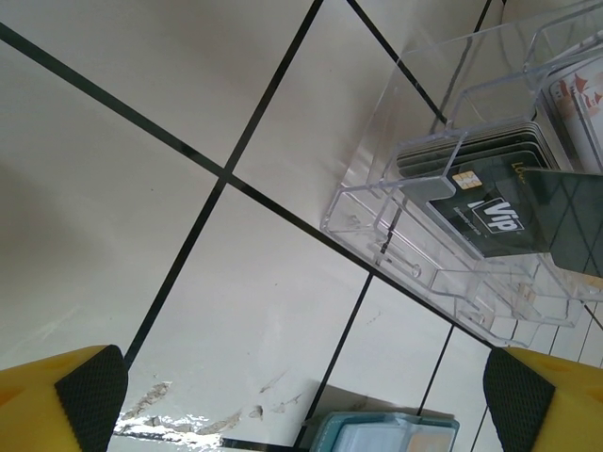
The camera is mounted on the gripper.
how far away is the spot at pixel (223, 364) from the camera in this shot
Approx. 15.5cm
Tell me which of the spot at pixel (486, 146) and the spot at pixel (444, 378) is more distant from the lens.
The spot at pixel (444, 378)
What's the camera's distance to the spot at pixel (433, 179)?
Approx. 14.1cm
